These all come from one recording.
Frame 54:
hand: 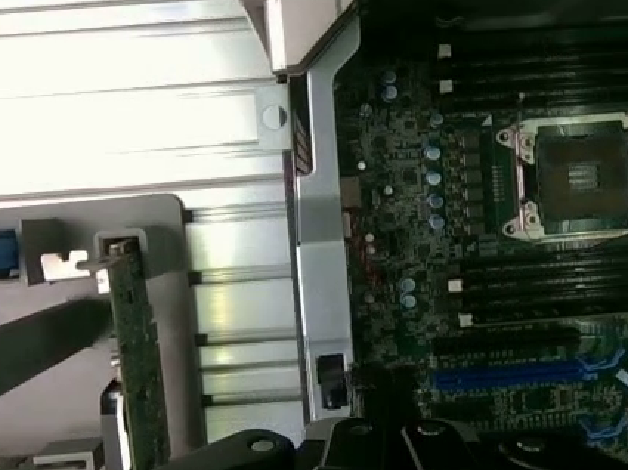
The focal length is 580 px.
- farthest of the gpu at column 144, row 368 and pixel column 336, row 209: The gpu at column 144, row 368.
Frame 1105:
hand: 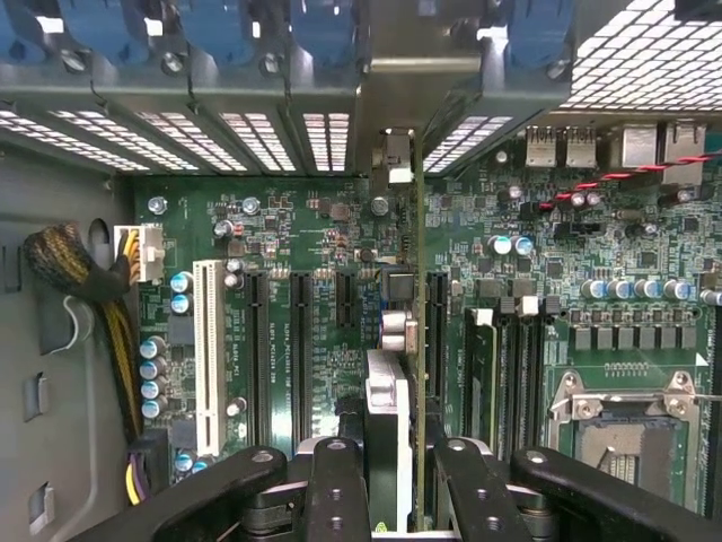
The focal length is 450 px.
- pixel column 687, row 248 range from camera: 21.3 cm.
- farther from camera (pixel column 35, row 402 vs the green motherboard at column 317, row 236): The green motherboard at column 317, row 236.
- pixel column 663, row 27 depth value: 10.7 cm.
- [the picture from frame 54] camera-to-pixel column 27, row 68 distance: 37.7 cm.
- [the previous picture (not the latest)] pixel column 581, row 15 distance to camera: 32.3 cm.
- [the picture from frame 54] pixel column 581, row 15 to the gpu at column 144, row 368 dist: 32.0 cm.
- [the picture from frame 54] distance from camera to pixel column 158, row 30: 37.0 cm.
